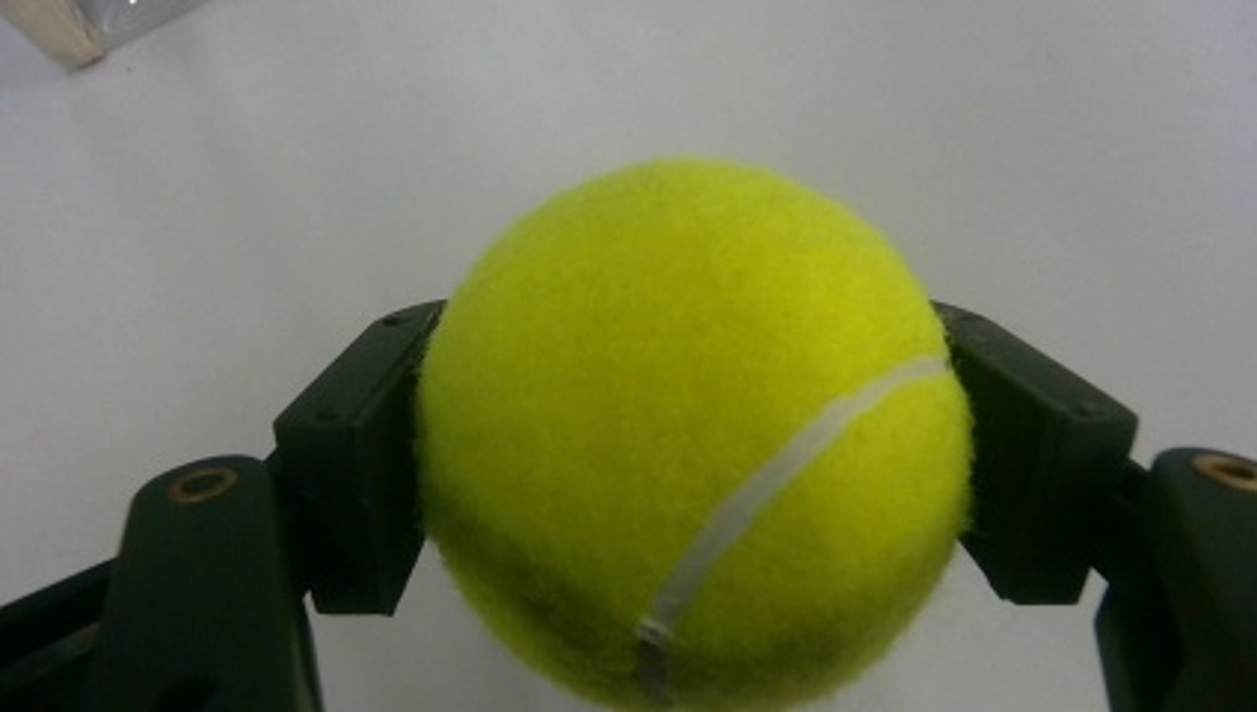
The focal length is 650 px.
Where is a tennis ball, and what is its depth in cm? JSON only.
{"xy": [692, 449], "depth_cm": 6.3}
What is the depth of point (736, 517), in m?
0.063
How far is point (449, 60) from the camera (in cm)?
16.7
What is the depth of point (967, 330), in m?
0.093
